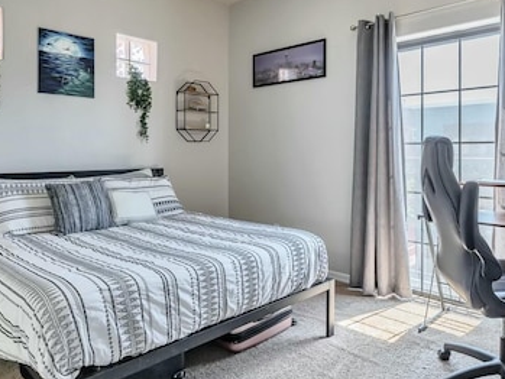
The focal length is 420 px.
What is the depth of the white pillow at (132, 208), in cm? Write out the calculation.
Opposite edges: (111, 205), (154, 206)
Real size ~ 30.9 cm
Size in the image = sqrt((154 - 111)**2 + (206 - 205)**2) = 43 px
Depth = focal length * real size / size in the image = 420 * 30.9 / 43 = 301.8 cm
